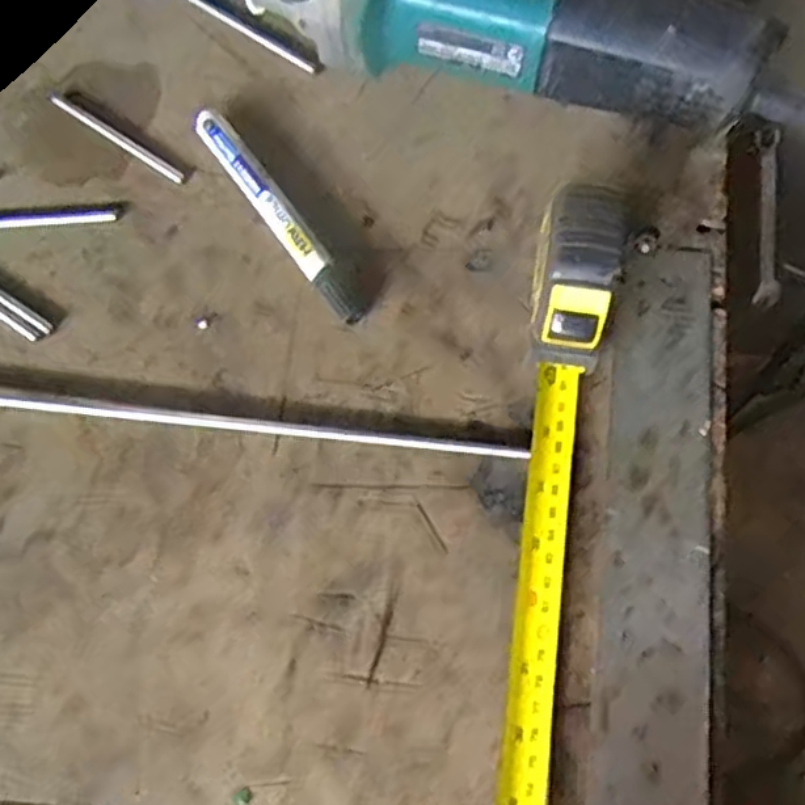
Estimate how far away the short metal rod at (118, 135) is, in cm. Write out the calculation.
Edge pixels: (57, 94), (187, 180)
True span across the view ≈ 8.3 cm
Apparent span = √((187 - 57)² + (180 - 94)²) = 156 px
Focal length ≈ 850 px
Distance from the camera = focal length × true span / apparent span = 850 × 8.3 / 156 = 45.2 cm
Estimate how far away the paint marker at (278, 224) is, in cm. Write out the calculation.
Edge pixels: (199, 114), (361, 318)
True span across the view ≈ 13.0 cm
Apparent span = √((361 - 199)² + (318 - 114)²) = 260 px
Distance from the camera = focal length × true span / apparent span = 850 × 13.0 / 260 = 42.5 cm
